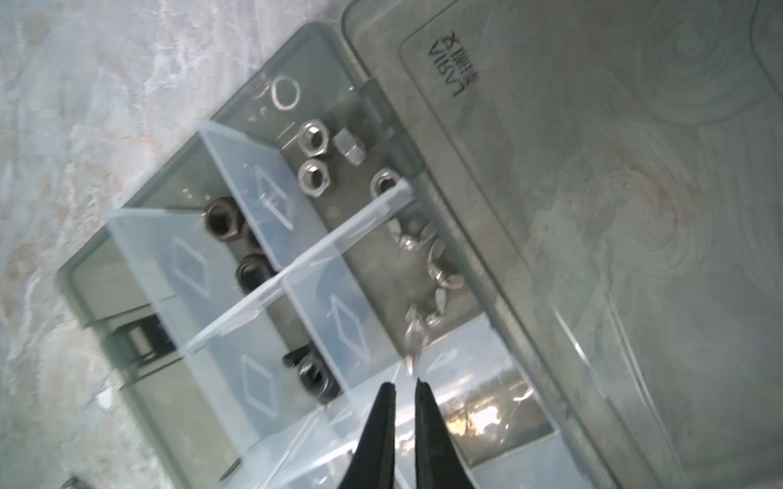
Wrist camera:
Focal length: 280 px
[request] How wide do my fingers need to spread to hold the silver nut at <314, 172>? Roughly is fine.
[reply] I'd say 0.02 metres.
